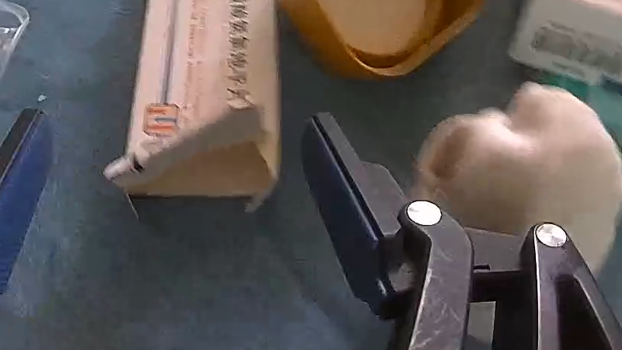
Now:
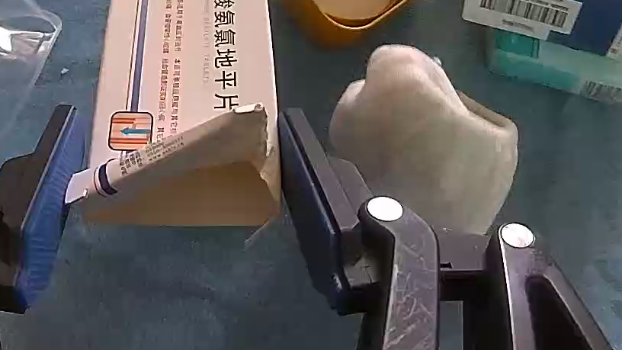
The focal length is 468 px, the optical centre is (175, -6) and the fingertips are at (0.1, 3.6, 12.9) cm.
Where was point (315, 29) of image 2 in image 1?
[335, 65]
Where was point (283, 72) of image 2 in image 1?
[295, 98]
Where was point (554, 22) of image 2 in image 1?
[609, 69]
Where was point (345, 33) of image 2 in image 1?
[375, 75]
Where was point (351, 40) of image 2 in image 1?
[378, 79]
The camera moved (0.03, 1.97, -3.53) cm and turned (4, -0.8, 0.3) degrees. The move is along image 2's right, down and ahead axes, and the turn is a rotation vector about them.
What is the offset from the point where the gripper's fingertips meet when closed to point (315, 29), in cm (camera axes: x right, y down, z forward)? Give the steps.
In image 1: (335, 65)
Lens distortion: small
Corrected for the turn = (335, 65) rotated by (-4, 0.8, -0.3) degrees = (345, 98)
Disparity in y = 98 - 29 = 69 px
Pixels from centre = 98 - (-6) = 104 px
Depth = (focal length · move down - pixels from centre · move ahead) / disparity = (468 · 1.97 - 104 · (-3.53)) / 69 = (921.96 - (-367.12)) / 69 = 1289.08 / 69 = 18.7 cm
Right of the camera ≈ 5.8 cm
Down from the camera ≈ 1.5 cm
Offset = (right, down, depth) - fingertips = (5.8, 1.5, 18.7) - (0.1, 3.6, 12.9) = (5.7, -2.1, 5.8) cm
Between the fingers? no
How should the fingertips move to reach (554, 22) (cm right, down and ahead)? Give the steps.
In image 1: (609, 69)
Lens distortion: too large to triangulate
Estimated depth ≈ 13.2 cm
Right of the camera ≈ 14.2 cm
Down from the camera ≈ 1.1 cm
Offset = (right, down, depth) - fingertips = (14.2, 1.1, 13.2) - (0.1, 3.6, 12.9) = (14.1, -2.5, 0.3) cm
Between the fingers? no
